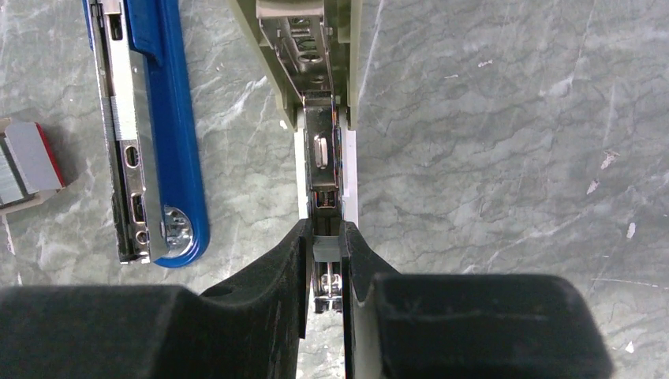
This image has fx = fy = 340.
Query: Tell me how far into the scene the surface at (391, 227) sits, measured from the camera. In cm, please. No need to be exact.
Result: around 18 cm
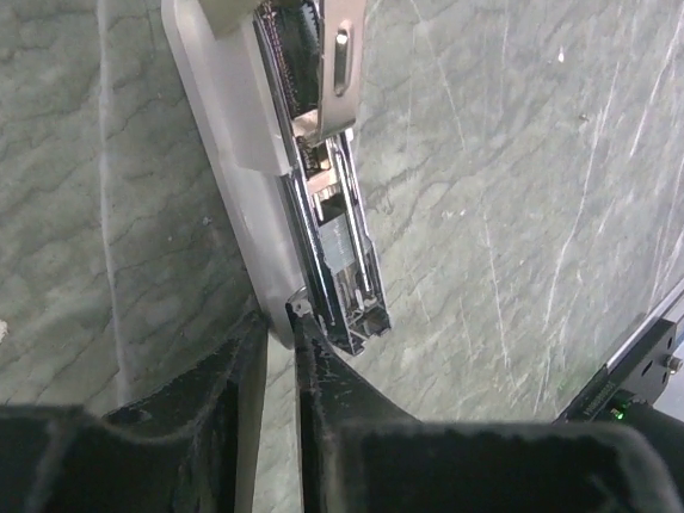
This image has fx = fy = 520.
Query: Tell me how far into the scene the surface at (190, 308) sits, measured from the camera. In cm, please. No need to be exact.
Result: around 14 cm
